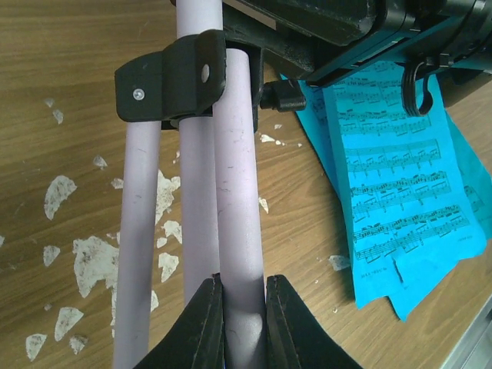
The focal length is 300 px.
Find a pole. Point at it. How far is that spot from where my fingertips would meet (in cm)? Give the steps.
Where the fingertips would meet: at (247, 295), depth ≈ 9.5 cm
Pole: at (134, 288), depth ≈ 10.5 cm
Ahead = object depth - fingertip depth = 10.5 - 9.5 = 1.0 cm
Right of the fingertips ≈ -4.0 cm
Down from the fingertips ≈ 0.1 cm
Straight-line distance = √(ahead² + right² + down²) = √(1.0² + (-4.0)² + 0.1²) = 4.1 cm
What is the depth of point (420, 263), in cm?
29.2
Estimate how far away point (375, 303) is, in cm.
26.5
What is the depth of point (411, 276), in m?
0.283
